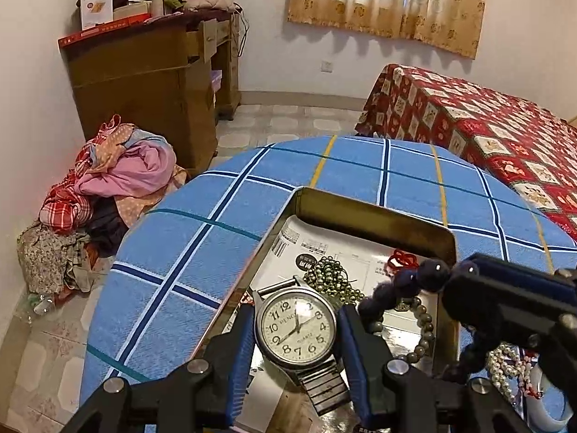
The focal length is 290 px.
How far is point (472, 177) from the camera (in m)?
0.355
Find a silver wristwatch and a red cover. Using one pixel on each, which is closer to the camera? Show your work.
Silver wristwatch: at (296, 319), depth ≈ 11.1 cm
Red cover: at (505, 134), depth ≈ 57.0 cm
Depths: 11.1 < 57.0
Answer: silver wristwatch
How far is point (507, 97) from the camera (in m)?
1.115
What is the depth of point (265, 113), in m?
1.933
